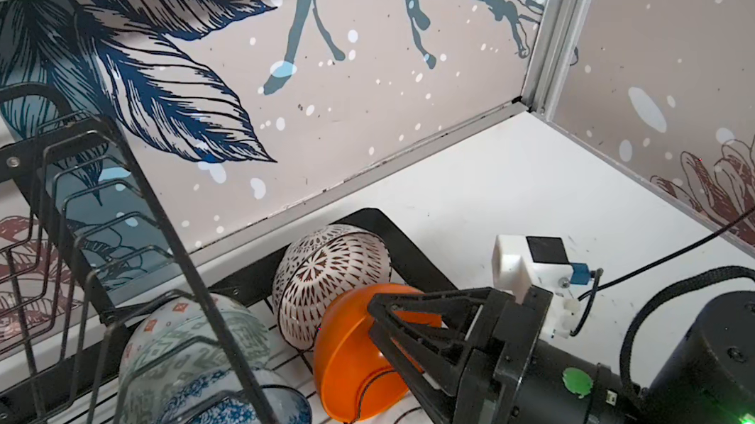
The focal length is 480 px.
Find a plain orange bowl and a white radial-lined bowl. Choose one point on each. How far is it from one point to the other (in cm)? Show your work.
Plain orange bowl: at (345, 360), depth ≈ 35.7 cm
White radial-lined bowl: at (331, 273), depth ≈ 38.5 cm
Difference in the image plane ≈ 5.9 cm
Depth difference = 38.5 - 35.7 = 2.8 cm
Straight-line distance = √(difference in the image plane² + depth difference²) = √(5.9² + 2.8²) = 6.5 cm
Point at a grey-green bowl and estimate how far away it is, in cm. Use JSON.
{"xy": [195, 360], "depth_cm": 33.0}
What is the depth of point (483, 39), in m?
0.63
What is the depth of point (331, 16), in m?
0.50
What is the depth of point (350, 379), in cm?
37.0
